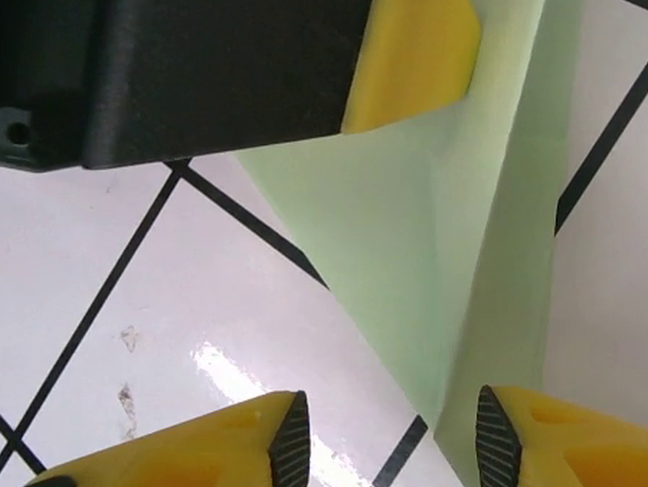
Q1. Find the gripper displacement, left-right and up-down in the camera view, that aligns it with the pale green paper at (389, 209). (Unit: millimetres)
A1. Left 0 millimetres; up 6 millimetres

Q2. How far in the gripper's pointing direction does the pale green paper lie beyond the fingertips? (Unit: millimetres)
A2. ~65 millimetres

